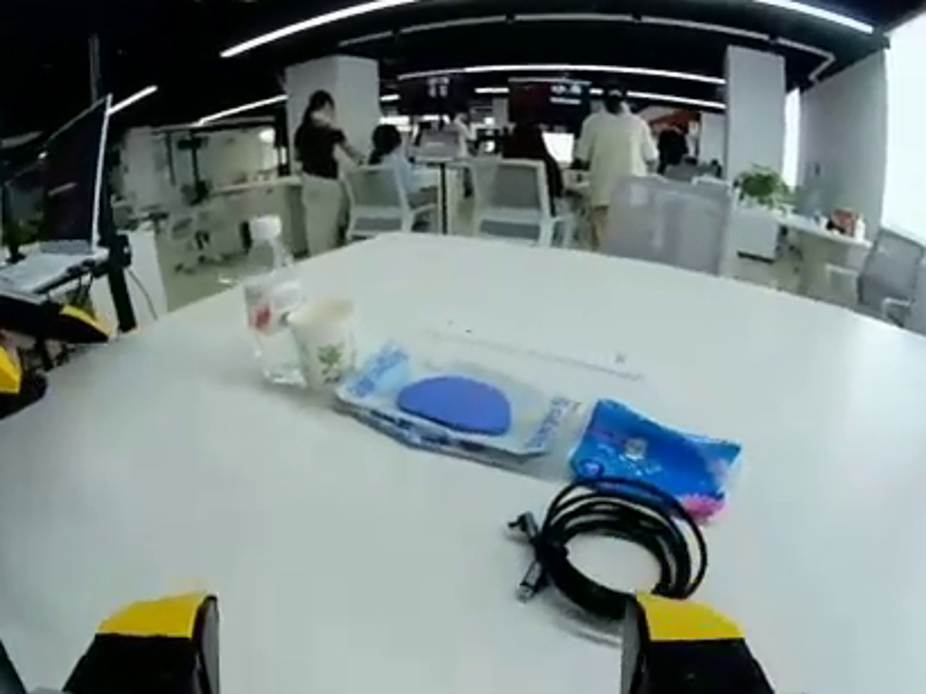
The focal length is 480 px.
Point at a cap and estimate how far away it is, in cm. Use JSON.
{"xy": [265, 227], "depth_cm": 44.2}
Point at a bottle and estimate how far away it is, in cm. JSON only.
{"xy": [272, 276], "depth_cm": 45.5}
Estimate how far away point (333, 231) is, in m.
3.67
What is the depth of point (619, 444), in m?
0.36
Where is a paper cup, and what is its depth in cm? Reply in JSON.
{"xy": [321, 324], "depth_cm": 44.0}
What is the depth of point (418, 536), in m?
0.31
